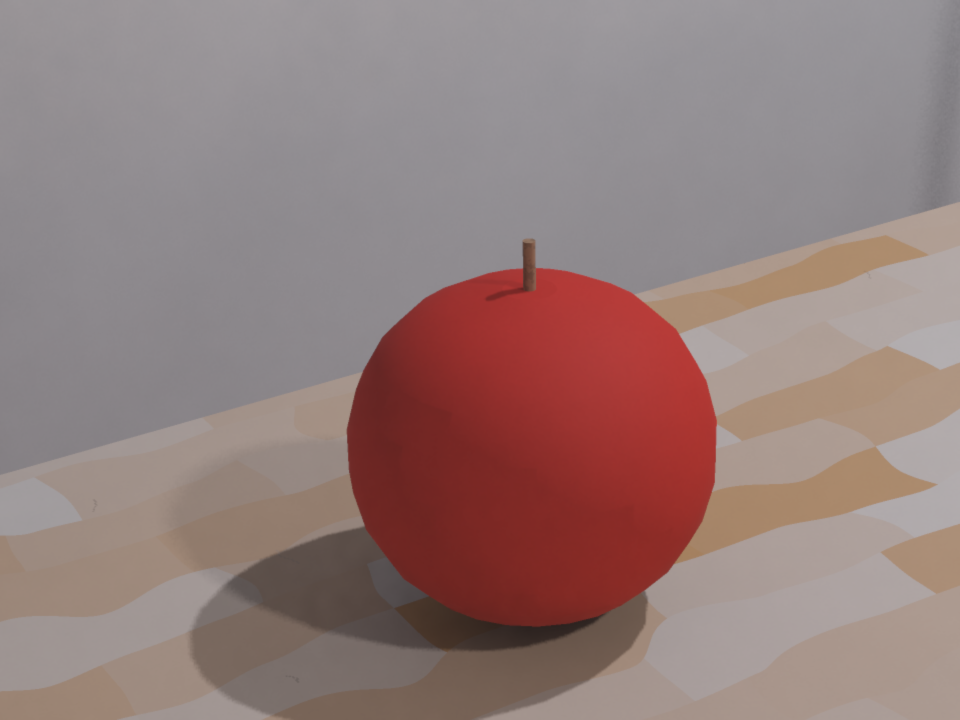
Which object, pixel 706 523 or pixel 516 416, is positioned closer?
pixel 516 416

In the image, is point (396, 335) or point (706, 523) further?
point (706, 523)

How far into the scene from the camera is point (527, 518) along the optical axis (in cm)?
40.7

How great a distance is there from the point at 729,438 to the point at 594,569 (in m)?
0.112

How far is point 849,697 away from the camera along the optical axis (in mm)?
419

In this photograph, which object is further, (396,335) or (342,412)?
(342,412)

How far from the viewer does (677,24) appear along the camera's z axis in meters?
0.779

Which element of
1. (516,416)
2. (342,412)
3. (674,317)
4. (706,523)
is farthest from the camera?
(674,317)

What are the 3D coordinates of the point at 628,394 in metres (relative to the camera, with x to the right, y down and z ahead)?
(0.028, 0.007, 0.411)

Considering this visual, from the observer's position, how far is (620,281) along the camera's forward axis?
31.79 inches

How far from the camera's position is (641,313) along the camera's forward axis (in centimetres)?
42.9

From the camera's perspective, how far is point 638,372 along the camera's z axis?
1.361 feet

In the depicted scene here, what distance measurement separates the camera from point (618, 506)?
410mm

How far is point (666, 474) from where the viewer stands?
41.5 centimetres

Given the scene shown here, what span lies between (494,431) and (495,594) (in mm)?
34

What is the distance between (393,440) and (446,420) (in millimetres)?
13

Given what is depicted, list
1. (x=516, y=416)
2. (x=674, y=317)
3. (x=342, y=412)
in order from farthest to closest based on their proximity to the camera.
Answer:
(x=674, y=317) → (x=342, y=412) → (x=516, y=416)

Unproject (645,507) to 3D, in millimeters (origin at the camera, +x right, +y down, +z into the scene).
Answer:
(31, 28, 413)

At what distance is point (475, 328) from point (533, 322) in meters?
0.011

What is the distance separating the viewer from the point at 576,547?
0.410 m

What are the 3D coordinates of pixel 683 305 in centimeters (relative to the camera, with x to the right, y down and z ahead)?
(5.5, -1.5, 58.9)

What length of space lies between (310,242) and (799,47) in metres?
0.211

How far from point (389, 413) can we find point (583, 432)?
0.127 ft
